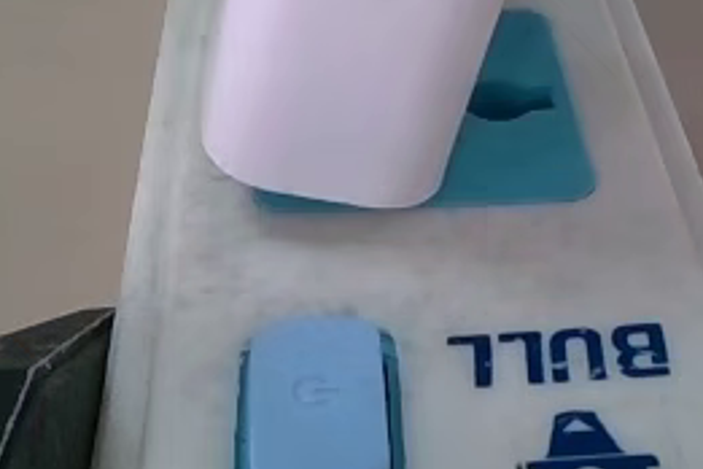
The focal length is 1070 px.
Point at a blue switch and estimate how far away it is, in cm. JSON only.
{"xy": [316, 413], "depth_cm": 8.0}
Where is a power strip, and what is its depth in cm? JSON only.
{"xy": [426, 332], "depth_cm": 8.8}
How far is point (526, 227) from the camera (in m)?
0.096
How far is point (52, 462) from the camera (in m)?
0.075
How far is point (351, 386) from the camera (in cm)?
8.2
